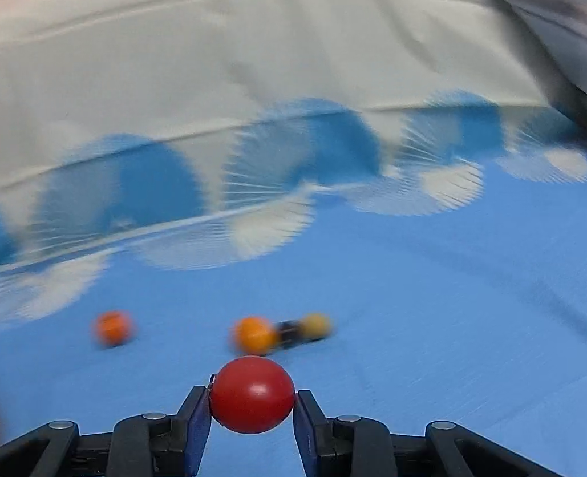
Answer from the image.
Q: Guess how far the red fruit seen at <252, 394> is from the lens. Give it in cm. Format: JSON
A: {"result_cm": 12.9}
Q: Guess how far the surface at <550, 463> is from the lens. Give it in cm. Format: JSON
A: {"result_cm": 23.2}
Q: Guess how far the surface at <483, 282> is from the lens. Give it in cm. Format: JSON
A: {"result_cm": 43.5}
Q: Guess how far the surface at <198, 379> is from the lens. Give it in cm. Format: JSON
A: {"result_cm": 36.3}
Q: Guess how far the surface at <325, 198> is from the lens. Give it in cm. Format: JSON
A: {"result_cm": 65.2}
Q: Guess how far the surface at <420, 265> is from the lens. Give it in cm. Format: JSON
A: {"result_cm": 47.8}
